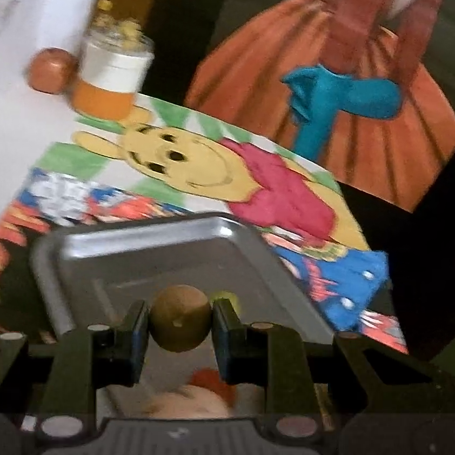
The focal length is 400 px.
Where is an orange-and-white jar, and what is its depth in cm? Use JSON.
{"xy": [114, 77], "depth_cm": 45.2}
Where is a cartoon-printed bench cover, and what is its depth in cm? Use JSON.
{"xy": [203, 168], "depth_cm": 47.6}
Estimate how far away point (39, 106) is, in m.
0.47
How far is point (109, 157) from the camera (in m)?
0.43
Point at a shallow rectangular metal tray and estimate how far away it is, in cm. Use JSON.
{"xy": [154, 249], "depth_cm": 32.9}
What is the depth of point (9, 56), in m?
0.46
